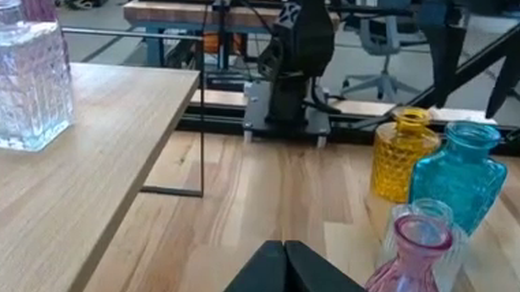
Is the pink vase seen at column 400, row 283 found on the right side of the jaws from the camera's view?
Yep.
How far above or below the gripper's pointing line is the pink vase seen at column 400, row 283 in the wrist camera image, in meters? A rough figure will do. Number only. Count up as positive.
-0.11
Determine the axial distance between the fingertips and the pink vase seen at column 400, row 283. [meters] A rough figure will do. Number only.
0.16
